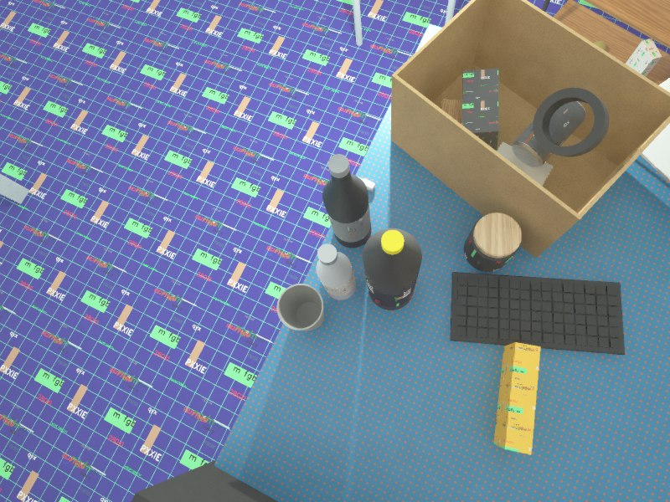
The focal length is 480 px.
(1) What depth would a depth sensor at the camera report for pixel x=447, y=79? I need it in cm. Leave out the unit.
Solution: 101
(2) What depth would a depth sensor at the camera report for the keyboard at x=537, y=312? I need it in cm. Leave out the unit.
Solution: 88
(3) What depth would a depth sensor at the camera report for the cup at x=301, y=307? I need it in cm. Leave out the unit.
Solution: 94
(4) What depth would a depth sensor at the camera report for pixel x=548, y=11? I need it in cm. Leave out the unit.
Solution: 207
